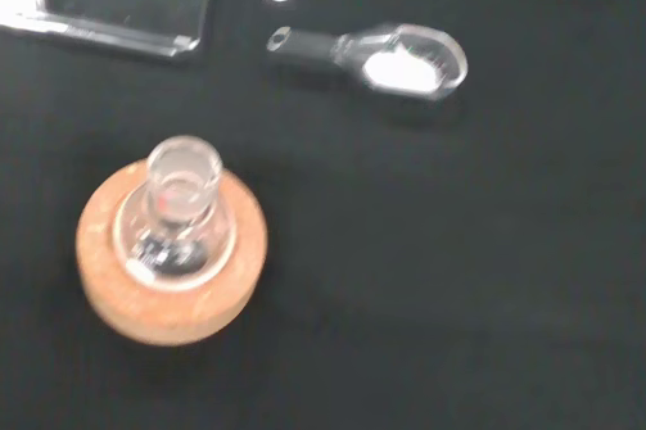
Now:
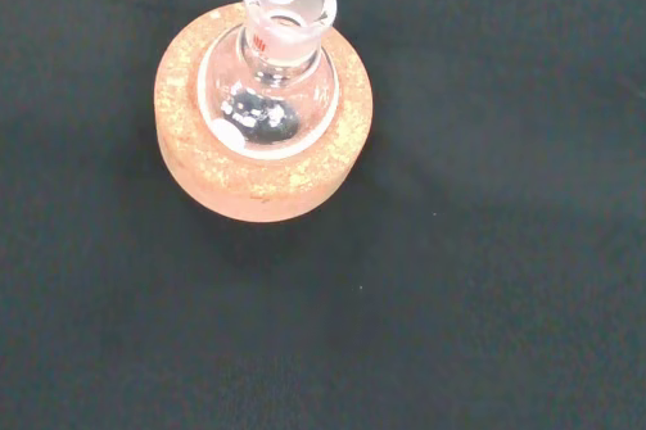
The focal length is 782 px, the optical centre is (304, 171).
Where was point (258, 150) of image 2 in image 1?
[167, 284]
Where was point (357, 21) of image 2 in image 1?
[259, 166]
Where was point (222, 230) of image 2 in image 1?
[138, 353]
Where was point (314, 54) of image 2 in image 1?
[207, 207]
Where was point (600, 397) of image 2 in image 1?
out of view
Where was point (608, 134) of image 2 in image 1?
[472, 258]
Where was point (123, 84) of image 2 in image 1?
[54, 227]
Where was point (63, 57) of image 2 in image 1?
[2, 205]
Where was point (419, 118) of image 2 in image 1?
[311, 249]
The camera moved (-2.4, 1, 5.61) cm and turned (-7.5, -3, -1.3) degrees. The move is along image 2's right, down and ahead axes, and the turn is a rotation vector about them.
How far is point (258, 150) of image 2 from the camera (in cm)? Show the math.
Match in image 1: (167, 284)
Lens distortion: small
Without the rotation = (167, 284) rotated by (7.5, 3, 1.3) degrees = (209, 178)
Disparity in x = 209 - 258 = -49 px
Pixels from centre = 209 - 304 = -95 px
Depth = (focal length * move right - pixels from centre * move ahead) / disparity = (782 * (-2.4) - (-95) * 5.61) / (-49) = (-1876.8 - (-532.95)) / (-49) = -1343.85 / (-49) = 27.4 cm
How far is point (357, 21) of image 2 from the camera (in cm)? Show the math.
Match in image 1: (259, 166)
Lens distortion: small
Without the rotation = (259, 166) rotated by (7.5, 3, 1.3) degrees = (301, 62)
Disparity in x = 301 - 357 = -56 px
Pixels from centre = 301 - 304 = -3 px
Depth = (focal length * move right - pixels from centre * move ahead) / disparity = (782 * (-2.4) - (-3) * 5.61) / (-56) = (-1876.8 - (-16.83)) / (-56) = -1859.97 / (-56) = 33.2 cm
